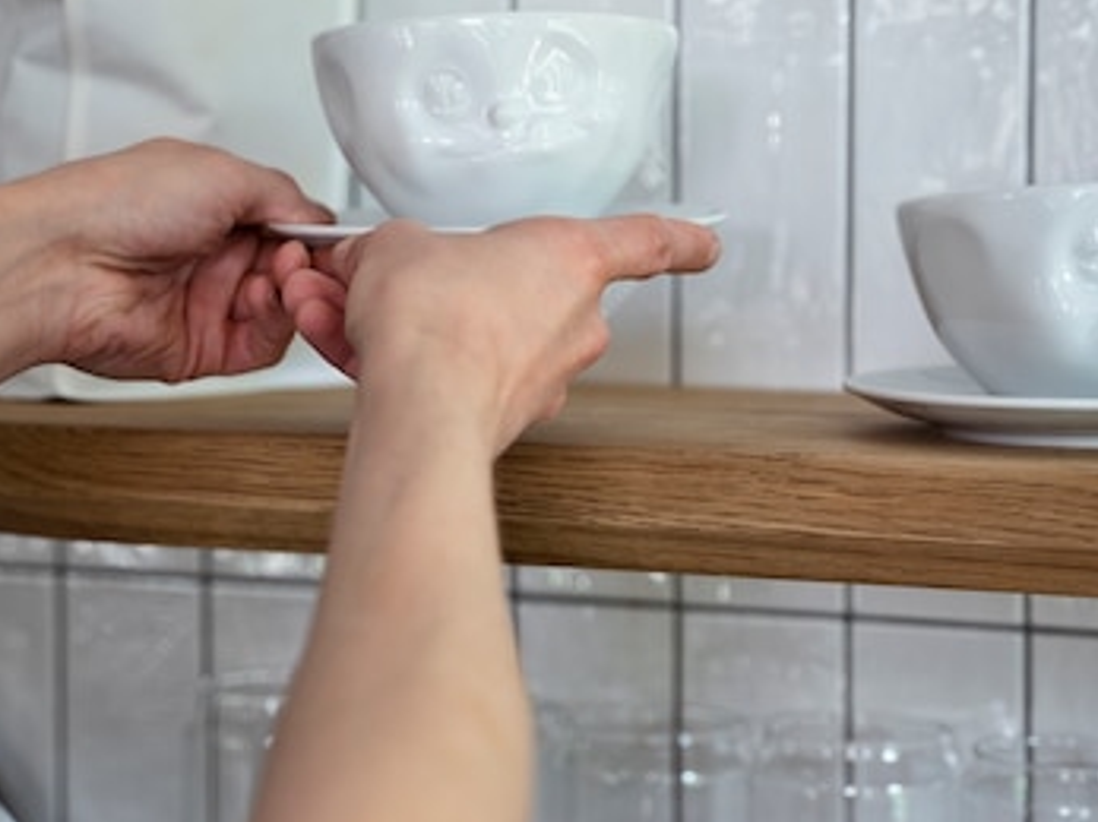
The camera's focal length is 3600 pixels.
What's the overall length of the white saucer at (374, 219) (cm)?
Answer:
15.0 cm end to end.
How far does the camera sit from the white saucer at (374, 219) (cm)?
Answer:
Around 117.4 cm.
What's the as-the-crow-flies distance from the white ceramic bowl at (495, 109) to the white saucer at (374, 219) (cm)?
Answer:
Estimated: 9.3 cm.
